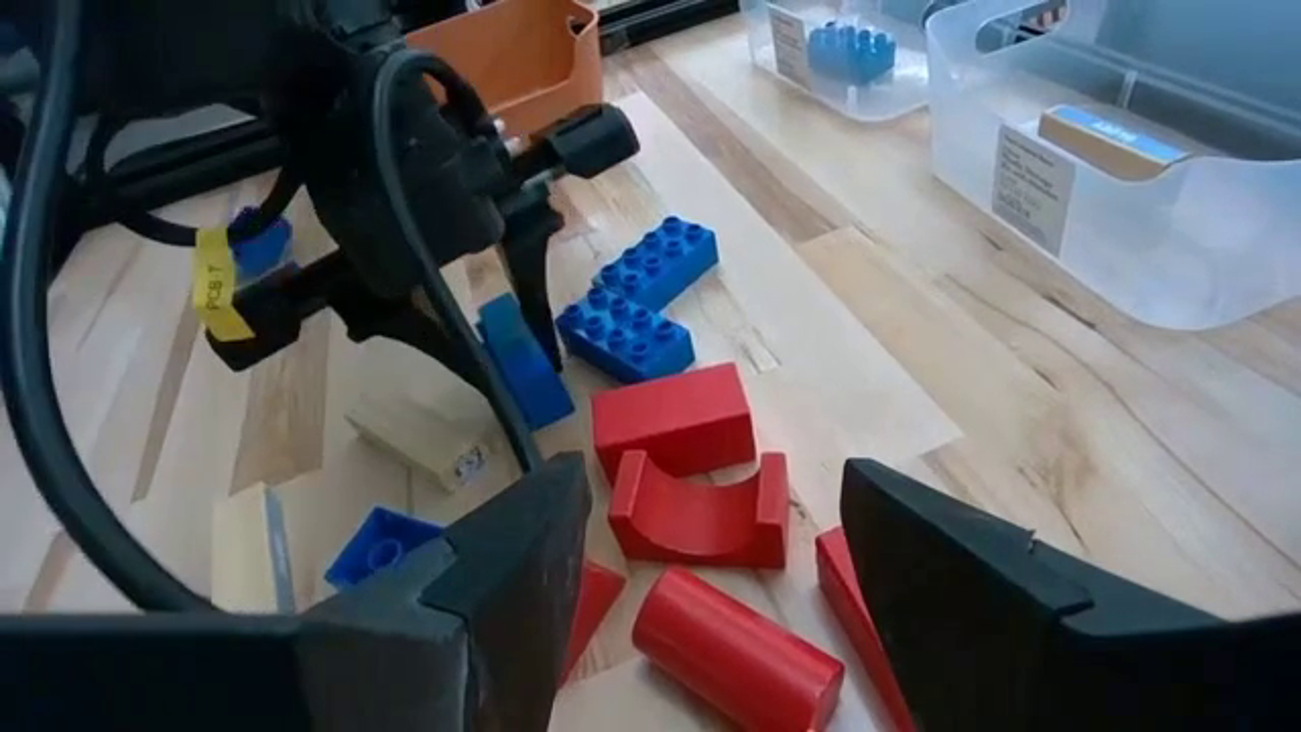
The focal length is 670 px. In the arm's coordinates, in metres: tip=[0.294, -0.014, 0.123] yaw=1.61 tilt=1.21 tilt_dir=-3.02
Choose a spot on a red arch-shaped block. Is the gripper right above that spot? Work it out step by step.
Red arch-shaped block: pixel (684, 521)
Going straight down, the gripper lands at: (787, 723)
Error right in the image ~ -0.029 m
Error up in the image ~ 0.075 m
Image right, in the arm's axes = (cos(yaw), sin(yaw)) = (cos(1.61), sin(1.61)) = (-0.039, 0.999)
Image up, in the arm's axes = (-sin(yaw), cos(yaw)) = (-0.999, -0.039)
Move = error right * image right + error up * image up = -0.029 * (-0.039, 0.999) + 0.075 * (-0.999, -0.039) = (-0.074, -0.032) m
Target = tip + move = (0.294, -0.014) + (-0.074, -0.032) = (0.220, -0.046) m
Distance to move = sqrt((-0.074)**2 + (-0.032)**2) = 0.081 m
Lined up (within 0.02 m)? 0.081 >= 0.02, so no
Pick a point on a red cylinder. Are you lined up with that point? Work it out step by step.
Red cylinder: pixel (734, 657)
Going straight down, the gripper lands at: (787, 723)
Error right in the image ~ -0.012 m
Error up in the image ~ 0.018 m
Image right, in the arm's axes = (cos(yaw), sin(yaw)) = (cos(1.61), sin(1.61)) = (-0.039, 0.999)
Image up, in the arm's axes = (-sin(yaw), cos(yaw)) = (-0.999, -0.039)
Move = error right * image right + error up * image up = -0.012 * (-0.039, 0.999) + 0.018 * (-0.999, -0.039) = (-0.018, -0.013) m
Target = tip + move = (0.294, -0.014) + (-0.018, -0.013) = (0.276, -0.027) m
Distance to move = sqrt((-0.018)**2 + (-0.013)**2) = 0.022 m
Lined up (within 0.02 m)? 0.022 >= 0.02, so no
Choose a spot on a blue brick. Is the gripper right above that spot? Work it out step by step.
Blue brick: pixel (621, 336)
Going straight down, the gripper lands at: (787, 723)
Error right in the image ~ -0.054 m
Error up in the image ~ 0.173 m
Image right, in the arm's axes = (cos(yaw), sin(yaw)) = (cos(1.61), sin(1.61)) = (-0.039, 0.999)
Image up, in the arm's axes = (-sin(yaw), cos(yaw)) = (-0.999, -0.039)
Move = error right * image right + error up * image up = -0.054 * (-0.039, 0.999) + 0.173 * (-0.999, -0.039) = (-0.171, -0.061) m
Target = tip + move = (0.294, -0.014) + (-0.171, -0.061) = (0.123, -0.075) m
Distance to move = sqrt((-0.171)**2 + (-0.061)**2) = 0.182 m
Lined up (within 0.02 m)? 0.182 >= 0.02, so no
